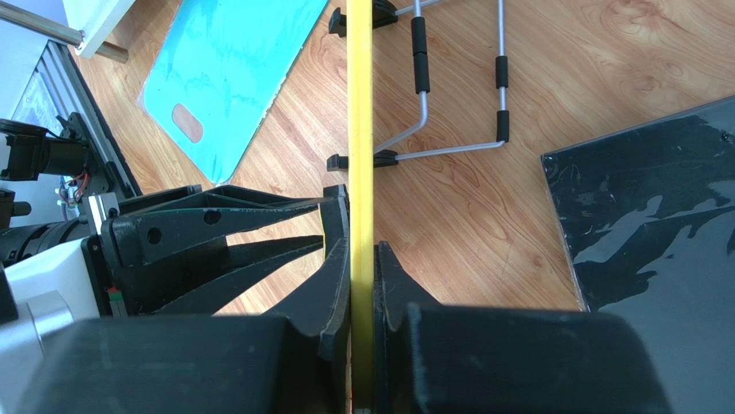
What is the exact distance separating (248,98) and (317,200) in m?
0.300

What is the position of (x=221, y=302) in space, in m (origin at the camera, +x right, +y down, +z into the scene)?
(-0.078, 0.053, 0.202)

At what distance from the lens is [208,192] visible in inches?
9.20

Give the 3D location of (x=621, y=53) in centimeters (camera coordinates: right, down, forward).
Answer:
(20.1, -11.8, 28.6)

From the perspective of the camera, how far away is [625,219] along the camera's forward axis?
0.271 meters

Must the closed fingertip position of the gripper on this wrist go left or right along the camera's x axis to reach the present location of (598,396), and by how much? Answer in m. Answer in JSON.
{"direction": "right", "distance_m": 0.019}

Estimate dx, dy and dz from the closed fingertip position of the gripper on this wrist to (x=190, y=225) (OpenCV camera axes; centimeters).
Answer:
(-8.6, -0.7, 3.6)

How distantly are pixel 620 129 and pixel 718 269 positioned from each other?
0.116m

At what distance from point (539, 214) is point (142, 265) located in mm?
287

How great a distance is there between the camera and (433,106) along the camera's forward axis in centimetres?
35.7

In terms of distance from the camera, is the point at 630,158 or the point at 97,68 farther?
the point at 97,68

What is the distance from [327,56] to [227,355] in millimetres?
431

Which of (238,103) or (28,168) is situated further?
(28,168)

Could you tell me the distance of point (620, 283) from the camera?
0.900 feet

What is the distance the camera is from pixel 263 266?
0.219 m

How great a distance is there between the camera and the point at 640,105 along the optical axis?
278mm

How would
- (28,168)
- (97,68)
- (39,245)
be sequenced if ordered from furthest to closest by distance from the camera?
(97,68), (28,168), (39,245)

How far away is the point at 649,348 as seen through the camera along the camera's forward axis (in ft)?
0.877

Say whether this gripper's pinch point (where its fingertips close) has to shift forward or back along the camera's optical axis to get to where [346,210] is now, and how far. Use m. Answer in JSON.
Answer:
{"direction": "forward", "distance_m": 0.065}

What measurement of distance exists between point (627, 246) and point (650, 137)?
0.263 ft

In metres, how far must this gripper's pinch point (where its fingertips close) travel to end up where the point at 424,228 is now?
0.217

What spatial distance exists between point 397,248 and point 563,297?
5.95 inches

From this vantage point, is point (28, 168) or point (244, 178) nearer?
point (244, 178)

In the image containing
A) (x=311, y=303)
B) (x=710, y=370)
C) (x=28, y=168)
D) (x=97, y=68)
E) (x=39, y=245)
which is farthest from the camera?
(x=97, y=68)

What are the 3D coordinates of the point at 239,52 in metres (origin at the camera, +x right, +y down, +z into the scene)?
(-0.164, -0.204, 0.489)

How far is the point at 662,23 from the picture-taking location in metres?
0.273

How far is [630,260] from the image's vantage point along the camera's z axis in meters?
0.271
